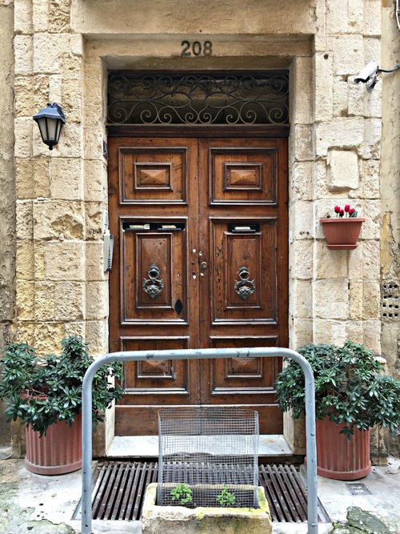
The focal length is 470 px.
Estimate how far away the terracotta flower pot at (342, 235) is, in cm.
386.3
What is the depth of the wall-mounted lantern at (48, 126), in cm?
379.7
